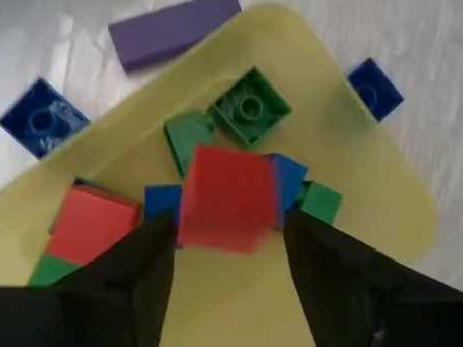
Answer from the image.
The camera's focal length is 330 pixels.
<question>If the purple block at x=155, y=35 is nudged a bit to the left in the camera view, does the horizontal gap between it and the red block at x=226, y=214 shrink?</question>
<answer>No</answer>
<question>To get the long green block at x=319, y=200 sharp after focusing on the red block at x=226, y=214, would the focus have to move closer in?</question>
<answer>No</answer>
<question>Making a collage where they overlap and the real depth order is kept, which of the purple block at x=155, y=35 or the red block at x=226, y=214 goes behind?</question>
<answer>The purple block</answer>
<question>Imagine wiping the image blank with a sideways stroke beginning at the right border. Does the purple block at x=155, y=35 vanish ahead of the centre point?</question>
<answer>No</answer>
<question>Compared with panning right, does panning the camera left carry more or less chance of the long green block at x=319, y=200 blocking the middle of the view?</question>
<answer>Less</answer>
